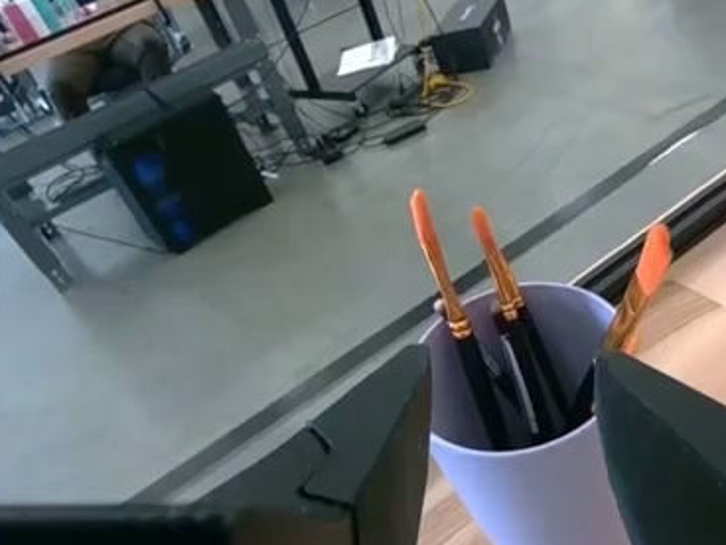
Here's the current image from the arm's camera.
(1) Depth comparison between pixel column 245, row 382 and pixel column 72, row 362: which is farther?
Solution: pixel column 72, row 362
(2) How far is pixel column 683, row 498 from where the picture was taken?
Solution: 0.07 m
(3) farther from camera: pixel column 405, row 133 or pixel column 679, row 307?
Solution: pixel column 405, row 133
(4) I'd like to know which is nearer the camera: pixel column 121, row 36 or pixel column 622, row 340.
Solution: pixel column 622, row 340
